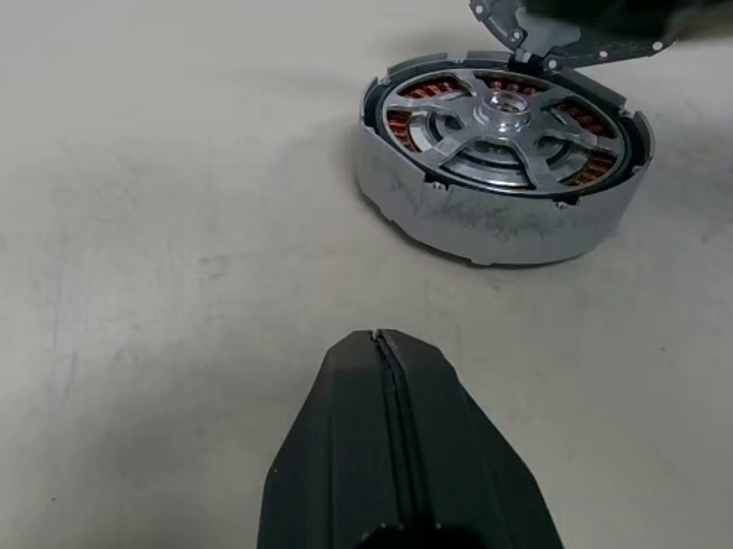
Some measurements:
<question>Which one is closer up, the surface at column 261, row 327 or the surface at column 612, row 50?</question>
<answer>the surface at column 261, row 327</answer>
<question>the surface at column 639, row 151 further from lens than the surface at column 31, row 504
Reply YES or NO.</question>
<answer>YES</answer>
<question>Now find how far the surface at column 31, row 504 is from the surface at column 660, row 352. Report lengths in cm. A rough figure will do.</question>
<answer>roughly 16 centimeters</answer>
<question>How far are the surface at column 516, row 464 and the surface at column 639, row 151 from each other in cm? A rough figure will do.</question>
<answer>roughly 15 centimeters</answer>
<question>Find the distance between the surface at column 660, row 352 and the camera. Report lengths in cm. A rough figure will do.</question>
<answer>roughly 16 centimeters</answer>
